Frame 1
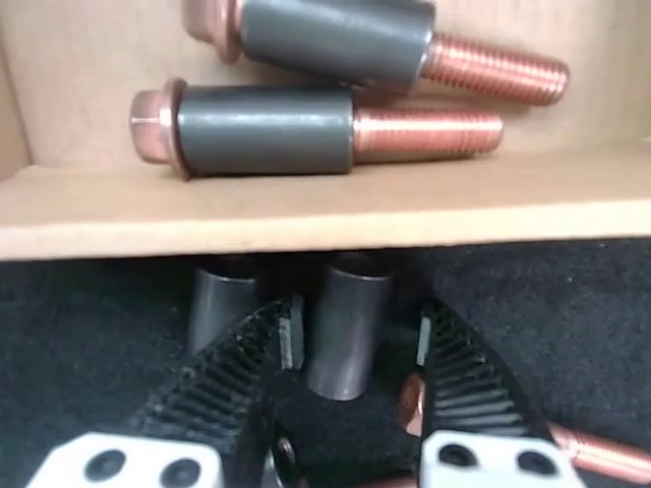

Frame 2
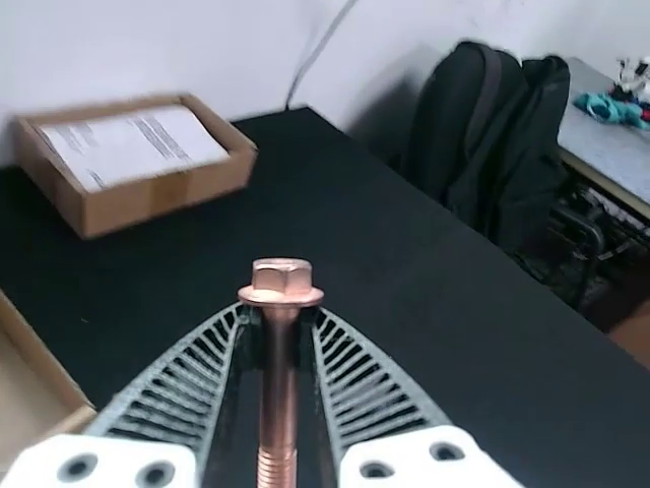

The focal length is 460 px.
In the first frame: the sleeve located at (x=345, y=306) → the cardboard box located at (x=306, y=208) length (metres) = 0.042
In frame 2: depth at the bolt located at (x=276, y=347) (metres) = 0.120
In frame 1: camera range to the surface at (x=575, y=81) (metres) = 0.106
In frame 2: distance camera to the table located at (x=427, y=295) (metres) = 0.503
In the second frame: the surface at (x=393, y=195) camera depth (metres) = 0.637
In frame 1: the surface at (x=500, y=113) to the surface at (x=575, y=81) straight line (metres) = 0.017
